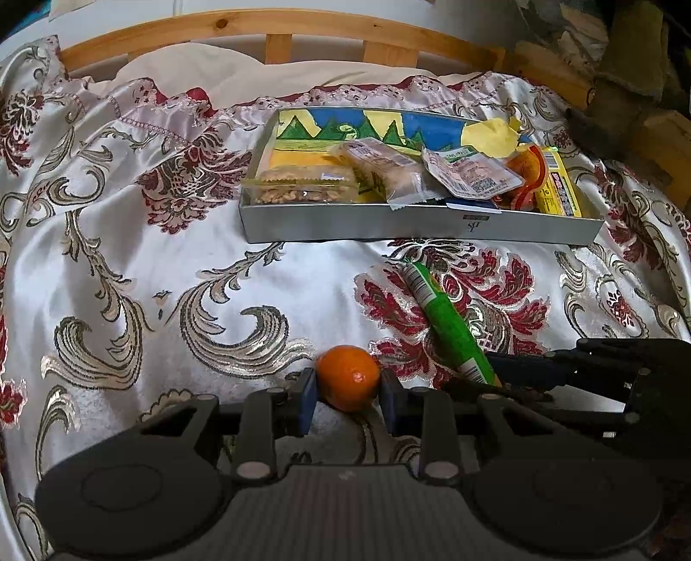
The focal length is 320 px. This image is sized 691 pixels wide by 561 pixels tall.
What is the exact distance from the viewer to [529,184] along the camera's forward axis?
0.820ft

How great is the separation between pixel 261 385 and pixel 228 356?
0.075ft

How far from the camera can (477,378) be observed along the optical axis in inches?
6.50

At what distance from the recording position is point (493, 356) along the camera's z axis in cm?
17.6

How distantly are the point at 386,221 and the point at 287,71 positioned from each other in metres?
0.389

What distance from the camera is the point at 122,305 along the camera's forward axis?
0.172 metres

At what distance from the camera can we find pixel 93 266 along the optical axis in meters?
0.167

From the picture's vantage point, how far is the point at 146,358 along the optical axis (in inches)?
6.00

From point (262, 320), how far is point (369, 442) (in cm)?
8.5

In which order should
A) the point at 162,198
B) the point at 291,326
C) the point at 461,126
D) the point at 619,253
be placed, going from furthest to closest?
the point at 461,126
the point at 619,253
the point at 162,198
the point at 291,326

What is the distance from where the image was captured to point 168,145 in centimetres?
32.7

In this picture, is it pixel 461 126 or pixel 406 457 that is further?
pixel 461 126

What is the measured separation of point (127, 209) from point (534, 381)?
0.312 meters

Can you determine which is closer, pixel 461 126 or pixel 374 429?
pixel 374 429

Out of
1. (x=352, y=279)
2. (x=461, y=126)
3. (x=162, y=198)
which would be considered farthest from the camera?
(x=461, y=126)

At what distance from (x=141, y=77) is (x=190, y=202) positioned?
1.045ft

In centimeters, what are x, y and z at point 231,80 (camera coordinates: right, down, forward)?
(-18.7, -35.2, 40.1)

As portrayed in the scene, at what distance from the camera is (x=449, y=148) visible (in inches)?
15.13

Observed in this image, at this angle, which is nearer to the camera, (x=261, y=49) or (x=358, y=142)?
(x=358, y=142)

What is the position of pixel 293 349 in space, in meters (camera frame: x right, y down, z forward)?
(-0.028, 0.025, 0.161)

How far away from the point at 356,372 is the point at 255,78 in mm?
500

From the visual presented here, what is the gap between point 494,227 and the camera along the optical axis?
242 millimetres

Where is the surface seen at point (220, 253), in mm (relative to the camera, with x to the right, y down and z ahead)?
(-97, -35, 228)
